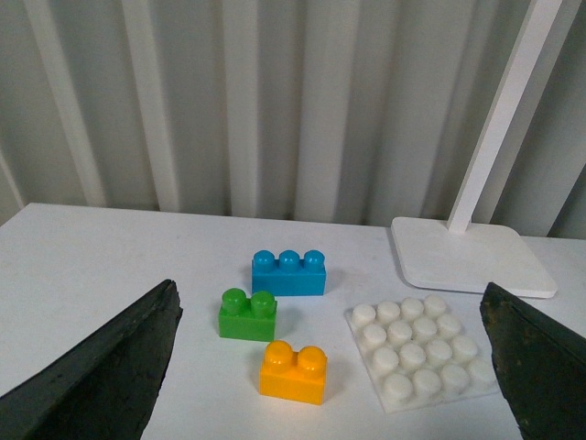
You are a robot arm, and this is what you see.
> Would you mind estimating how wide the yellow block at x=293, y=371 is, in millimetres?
63mm
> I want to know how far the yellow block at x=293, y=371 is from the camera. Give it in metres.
0.354m
